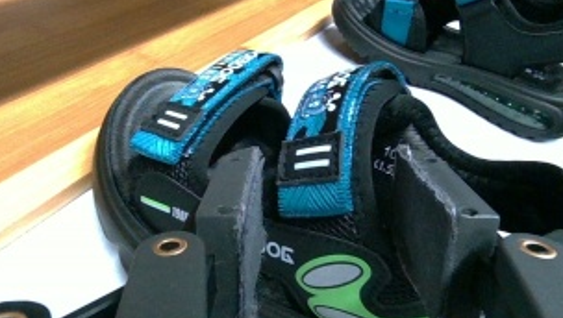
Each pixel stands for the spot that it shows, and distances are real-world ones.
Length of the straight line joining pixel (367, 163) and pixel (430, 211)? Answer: Approximately 1.0 inches.
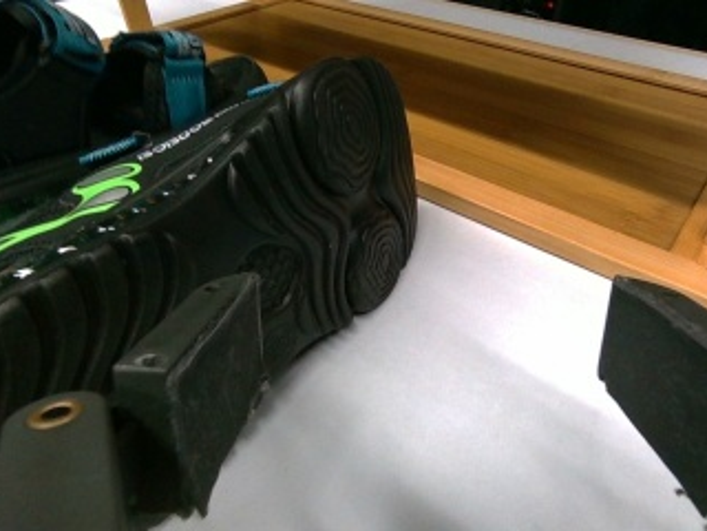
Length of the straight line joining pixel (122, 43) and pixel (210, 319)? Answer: Approximately 8.4 inches.
